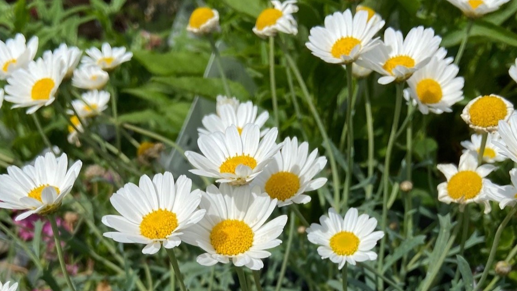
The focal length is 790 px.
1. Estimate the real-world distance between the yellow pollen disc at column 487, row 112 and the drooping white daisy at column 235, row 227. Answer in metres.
about 0.123 m
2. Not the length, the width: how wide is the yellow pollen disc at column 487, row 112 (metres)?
about 0.016 m
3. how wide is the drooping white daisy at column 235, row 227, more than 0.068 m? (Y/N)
N
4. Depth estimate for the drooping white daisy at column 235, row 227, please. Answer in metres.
about 0.301 m
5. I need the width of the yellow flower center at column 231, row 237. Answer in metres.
about 0.016 m
